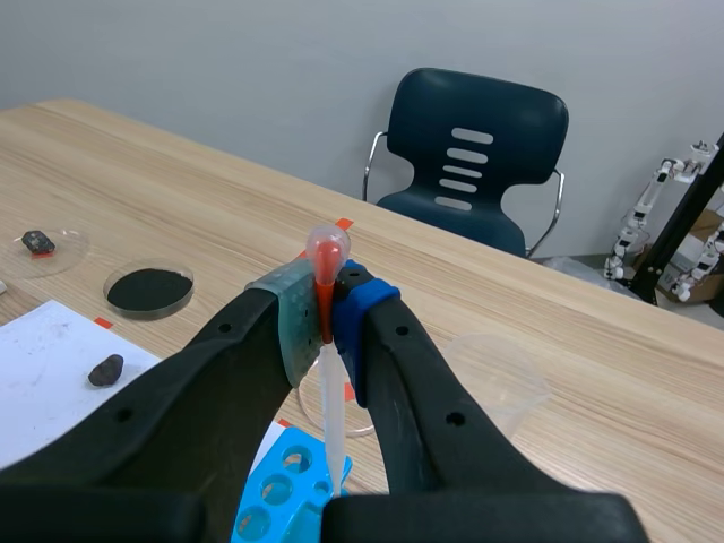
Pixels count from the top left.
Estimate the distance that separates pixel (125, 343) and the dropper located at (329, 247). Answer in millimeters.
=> ~388 millimetres
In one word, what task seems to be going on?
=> Pipetting
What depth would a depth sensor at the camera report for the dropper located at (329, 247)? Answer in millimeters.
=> ~112 millimetres
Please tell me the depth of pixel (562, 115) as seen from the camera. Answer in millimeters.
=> ~1060 millimetres
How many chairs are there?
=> There is one chair.
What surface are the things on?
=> A light wood-grain table
